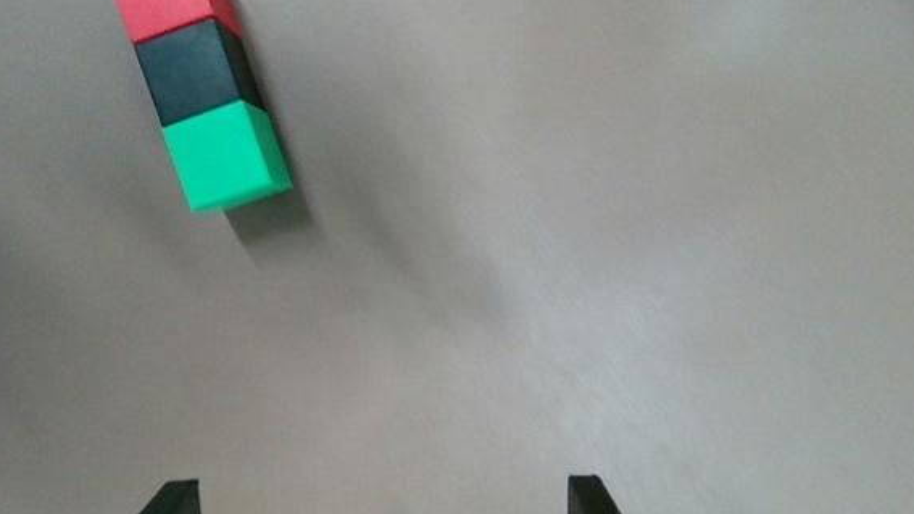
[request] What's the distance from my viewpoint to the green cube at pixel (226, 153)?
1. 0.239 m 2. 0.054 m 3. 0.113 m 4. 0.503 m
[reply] 1
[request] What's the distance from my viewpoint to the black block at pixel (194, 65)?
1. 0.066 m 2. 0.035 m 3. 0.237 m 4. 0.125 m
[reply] 3
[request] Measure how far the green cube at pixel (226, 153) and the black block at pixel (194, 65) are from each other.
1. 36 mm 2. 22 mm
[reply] 1
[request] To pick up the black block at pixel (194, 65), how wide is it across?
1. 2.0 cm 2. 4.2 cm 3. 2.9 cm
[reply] 2
